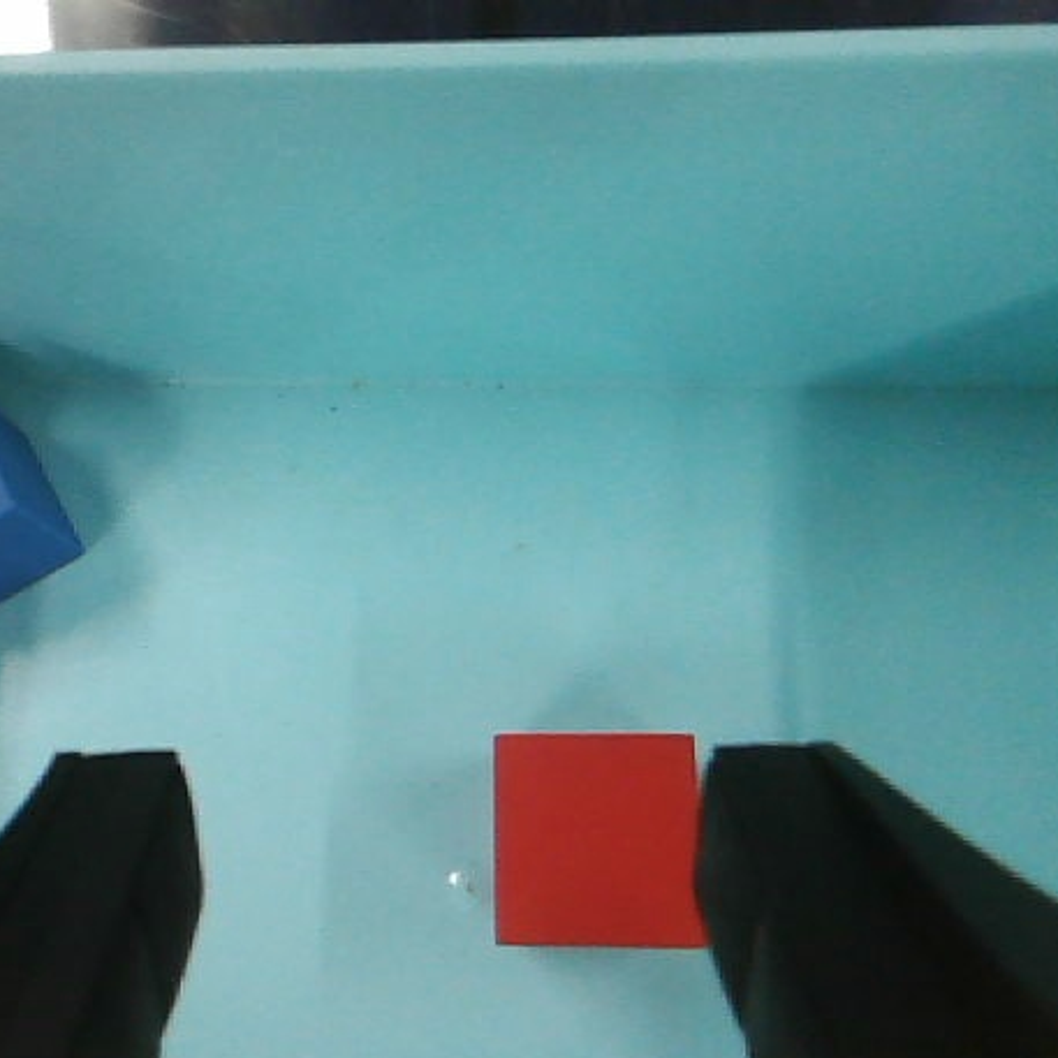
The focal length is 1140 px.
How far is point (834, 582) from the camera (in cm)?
24.7
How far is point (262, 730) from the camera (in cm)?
24.8
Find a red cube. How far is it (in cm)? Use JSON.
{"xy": [598, 809], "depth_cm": 20.1}
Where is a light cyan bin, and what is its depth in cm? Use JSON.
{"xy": [695, 383], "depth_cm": 26.1}
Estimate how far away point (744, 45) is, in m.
0.170
